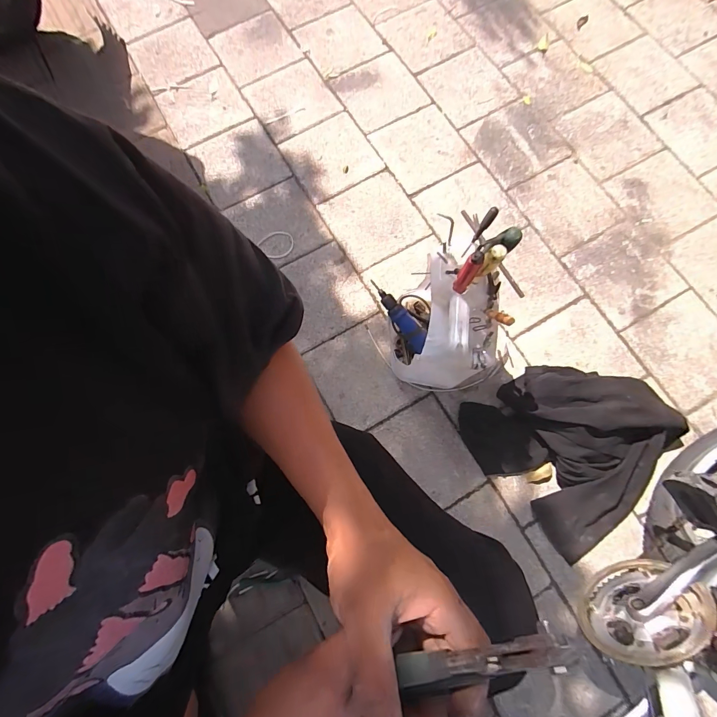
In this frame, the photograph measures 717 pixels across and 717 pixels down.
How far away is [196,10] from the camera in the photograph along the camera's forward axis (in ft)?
3.985

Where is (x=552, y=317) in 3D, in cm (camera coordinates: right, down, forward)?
(51.0, -10.8, 95.3)

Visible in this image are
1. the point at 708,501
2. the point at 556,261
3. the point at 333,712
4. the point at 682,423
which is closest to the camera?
the point at 333,712

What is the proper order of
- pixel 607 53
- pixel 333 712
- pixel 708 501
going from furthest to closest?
pixel 607 53 > pixel 708 501 > pixel 333 712

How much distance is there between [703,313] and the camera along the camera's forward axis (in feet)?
3.078

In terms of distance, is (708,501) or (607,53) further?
(607,53)

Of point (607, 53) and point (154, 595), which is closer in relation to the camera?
point (154, 595)

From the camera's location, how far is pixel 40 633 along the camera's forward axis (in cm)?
17.8

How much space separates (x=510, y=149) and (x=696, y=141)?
20.79 inches

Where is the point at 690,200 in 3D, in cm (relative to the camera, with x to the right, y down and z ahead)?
(92.7, -44.2, 101.2)

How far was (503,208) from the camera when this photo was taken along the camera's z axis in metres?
1.030

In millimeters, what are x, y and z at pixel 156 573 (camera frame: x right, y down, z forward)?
(-126, 135, 227)

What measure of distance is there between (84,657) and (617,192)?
4.482 ft

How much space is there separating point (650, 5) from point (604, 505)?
158.1cm

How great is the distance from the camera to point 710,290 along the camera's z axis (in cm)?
95.6

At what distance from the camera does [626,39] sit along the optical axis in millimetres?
1143

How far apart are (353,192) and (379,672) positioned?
3.506ft

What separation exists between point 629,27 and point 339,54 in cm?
93.0

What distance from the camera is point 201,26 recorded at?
4.012 feet

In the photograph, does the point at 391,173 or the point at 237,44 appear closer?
the point at 391,173

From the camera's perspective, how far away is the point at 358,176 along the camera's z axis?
106.0 centimetres

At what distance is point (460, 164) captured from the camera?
1059 mm

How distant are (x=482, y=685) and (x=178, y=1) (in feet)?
6.088
